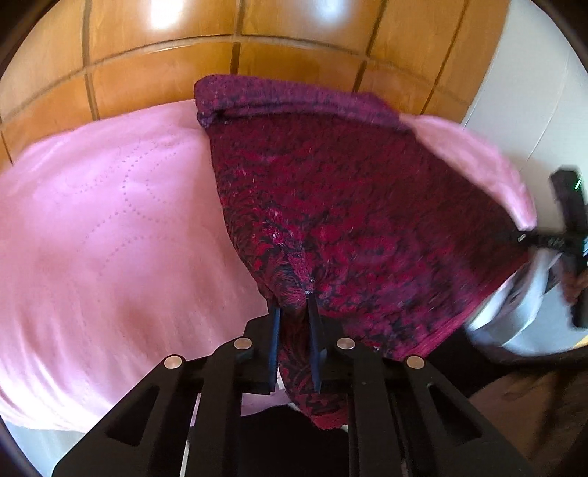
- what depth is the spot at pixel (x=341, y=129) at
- Estimated at 321 mm.
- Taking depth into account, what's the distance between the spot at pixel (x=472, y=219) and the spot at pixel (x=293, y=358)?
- Roughly 300 mm in a straight line.
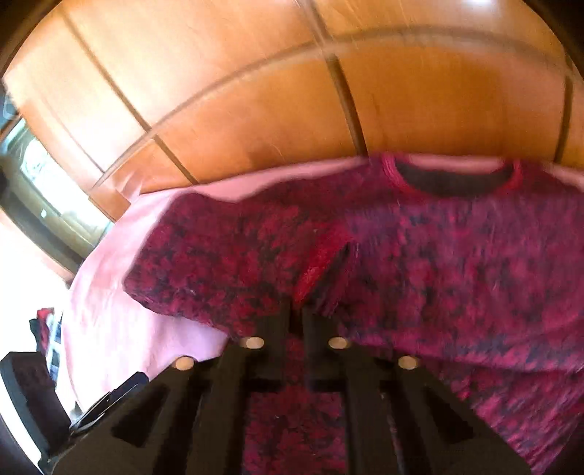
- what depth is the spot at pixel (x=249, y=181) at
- Estimated at 331 mm.
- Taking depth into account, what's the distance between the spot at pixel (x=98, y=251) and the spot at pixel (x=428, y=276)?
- Roughly 683 mm in a straight line.
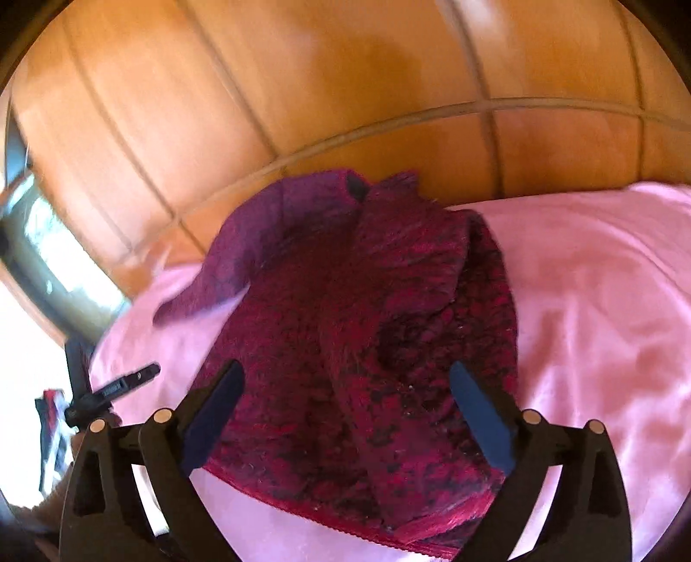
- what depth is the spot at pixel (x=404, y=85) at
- Estimated at 337 mm.
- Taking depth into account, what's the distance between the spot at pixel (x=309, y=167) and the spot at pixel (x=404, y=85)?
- Roughly 250 mm in a straight line.
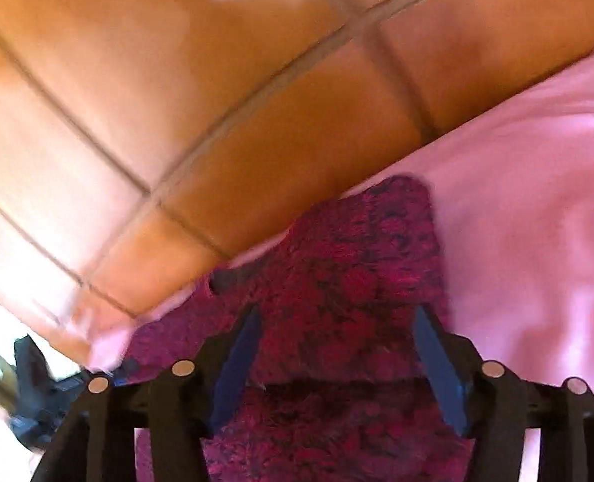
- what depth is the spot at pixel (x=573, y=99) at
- Estimated at 175 mm.
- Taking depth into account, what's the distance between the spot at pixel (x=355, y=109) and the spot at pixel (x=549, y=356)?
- Roughly 335 mm in a straight line.
